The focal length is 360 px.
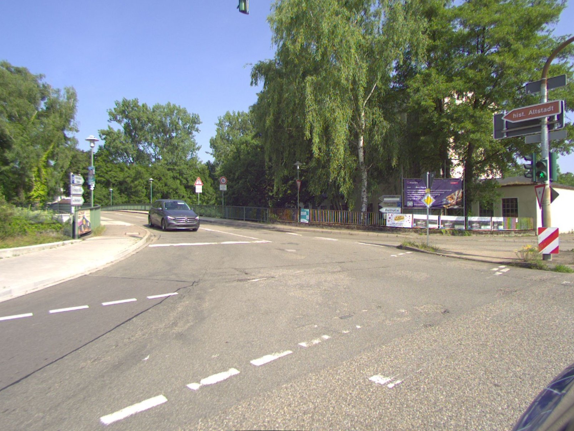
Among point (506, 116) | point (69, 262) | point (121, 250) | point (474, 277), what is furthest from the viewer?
point (506, 116)

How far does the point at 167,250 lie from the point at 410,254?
788 centimetres

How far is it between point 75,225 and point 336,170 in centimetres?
1474

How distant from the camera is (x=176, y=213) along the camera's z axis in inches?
681

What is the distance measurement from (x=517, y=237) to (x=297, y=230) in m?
11.6

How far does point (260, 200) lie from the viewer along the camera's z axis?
105 feet

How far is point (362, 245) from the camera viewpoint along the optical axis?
45.5ft

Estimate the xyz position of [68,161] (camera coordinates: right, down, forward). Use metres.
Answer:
(-25.63, -6.08, 40.45)

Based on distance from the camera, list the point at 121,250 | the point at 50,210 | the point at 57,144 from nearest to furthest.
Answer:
the point at 121,250, the point at 50,210, the point at 57,144

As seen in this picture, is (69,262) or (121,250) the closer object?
(69,262)

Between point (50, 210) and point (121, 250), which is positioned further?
point (50, 210)

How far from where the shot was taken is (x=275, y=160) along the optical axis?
23539 mm

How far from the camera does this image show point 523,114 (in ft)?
37.2

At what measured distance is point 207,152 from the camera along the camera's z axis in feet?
127

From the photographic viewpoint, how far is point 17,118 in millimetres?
34597

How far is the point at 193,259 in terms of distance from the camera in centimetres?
944

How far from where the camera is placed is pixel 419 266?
9.70 m

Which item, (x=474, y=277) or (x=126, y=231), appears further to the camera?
(x=126, y=231)

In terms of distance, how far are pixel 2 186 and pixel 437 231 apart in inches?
1667

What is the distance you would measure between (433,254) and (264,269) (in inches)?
255

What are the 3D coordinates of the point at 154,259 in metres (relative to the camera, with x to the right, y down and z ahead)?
(-3.50, 1.12, 9.26)

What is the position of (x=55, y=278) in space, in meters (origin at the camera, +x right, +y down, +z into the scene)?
(-4.49, 1.17, 6.69)

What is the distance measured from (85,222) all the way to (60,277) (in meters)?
6.58
